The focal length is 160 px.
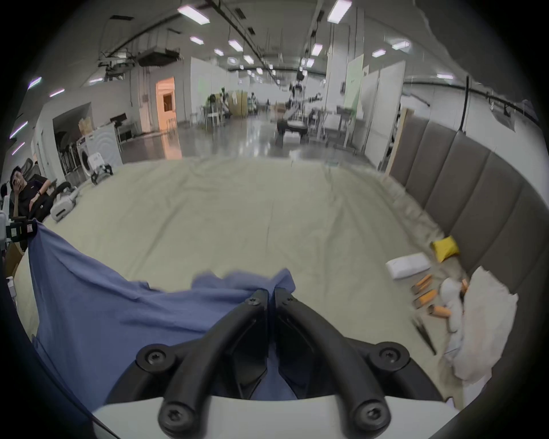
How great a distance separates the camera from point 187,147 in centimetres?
288.3

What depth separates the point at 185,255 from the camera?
287 millimetres

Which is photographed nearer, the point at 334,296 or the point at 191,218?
the point at 334,296

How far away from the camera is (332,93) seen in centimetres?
382.0

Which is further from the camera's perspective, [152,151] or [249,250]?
[152,151]

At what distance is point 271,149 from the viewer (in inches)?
101.63

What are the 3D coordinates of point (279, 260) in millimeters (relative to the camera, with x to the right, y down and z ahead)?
(8, 75, 298)

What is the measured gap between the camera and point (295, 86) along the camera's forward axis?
2673 mm

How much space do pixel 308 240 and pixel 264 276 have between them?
0.417 feet

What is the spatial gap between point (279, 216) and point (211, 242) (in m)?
0.171

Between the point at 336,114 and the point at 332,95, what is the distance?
198.6 centimetres

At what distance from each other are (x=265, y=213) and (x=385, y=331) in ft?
1.187

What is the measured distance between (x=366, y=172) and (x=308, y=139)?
2.943 m

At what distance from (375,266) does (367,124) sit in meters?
3.296

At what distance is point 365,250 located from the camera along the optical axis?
1.046ft

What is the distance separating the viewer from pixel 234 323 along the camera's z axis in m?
0.065

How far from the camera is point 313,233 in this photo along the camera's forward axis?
14.07 inches

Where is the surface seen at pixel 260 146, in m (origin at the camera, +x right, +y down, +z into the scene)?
(-0.253, -1.332, 2.753)

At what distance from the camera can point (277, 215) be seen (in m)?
0.399

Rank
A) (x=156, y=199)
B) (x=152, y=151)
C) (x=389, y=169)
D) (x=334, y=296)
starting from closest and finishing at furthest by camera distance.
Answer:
(x=334, y=296), (x=156, y=199), (x=389, y=169), (x=152, y=151)

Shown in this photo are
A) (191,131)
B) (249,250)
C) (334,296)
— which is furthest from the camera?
(191,131)

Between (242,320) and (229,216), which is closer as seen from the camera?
(242,320)

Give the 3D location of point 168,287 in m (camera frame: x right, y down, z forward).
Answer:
(-0.187, 0.119, 0.230)
